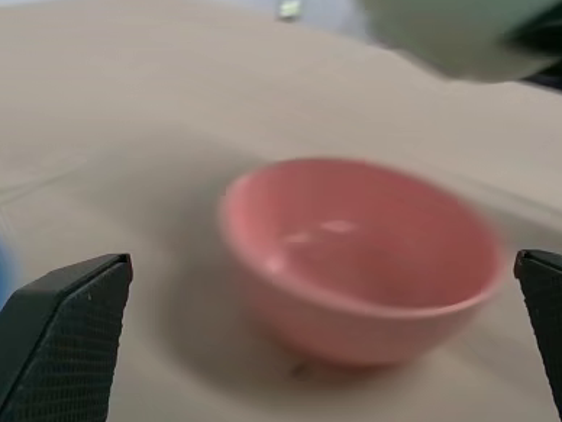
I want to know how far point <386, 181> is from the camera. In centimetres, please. 31.4 cm
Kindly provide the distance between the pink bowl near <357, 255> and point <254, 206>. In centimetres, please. 6.4 cm
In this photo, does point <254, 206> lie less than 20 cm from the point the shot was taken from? no
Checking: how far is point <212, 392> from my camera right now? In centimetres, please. 23.8 cm
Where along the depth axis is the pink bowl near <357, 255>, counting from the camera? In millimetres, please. 317 mm
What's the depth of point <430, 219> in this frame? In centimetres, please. 29.9 cm
